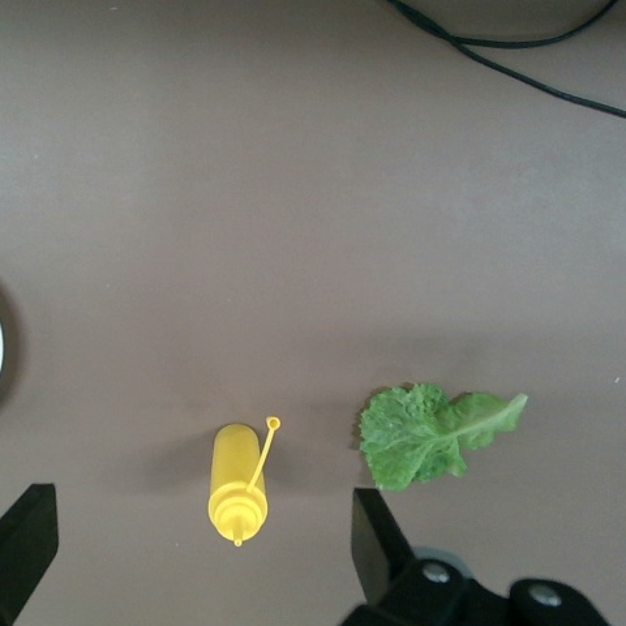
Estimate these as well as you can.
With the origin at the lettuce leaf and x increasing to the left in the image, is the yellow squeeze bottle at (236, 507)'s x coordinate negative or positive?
positive
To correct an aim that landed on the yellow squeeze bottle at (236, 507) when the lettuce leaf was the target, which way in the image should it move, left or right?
right
